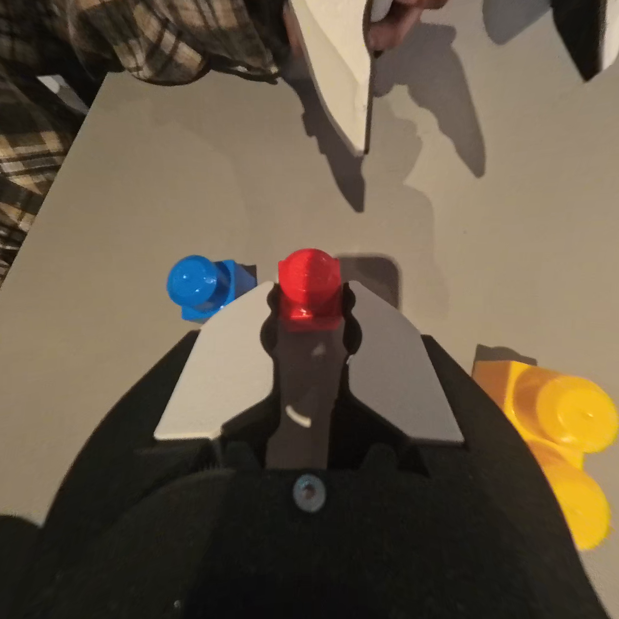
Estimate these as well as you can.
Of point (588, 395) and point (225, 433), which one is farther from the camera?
point (588, 395)

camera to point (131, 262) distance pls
about 207 millimeters

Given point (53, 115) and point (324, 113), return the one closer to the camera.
point (324, 113)

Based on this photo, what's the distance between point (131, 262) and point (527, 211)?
about 277 millimeters

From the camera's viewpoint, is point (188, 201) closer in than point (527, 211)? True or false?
false

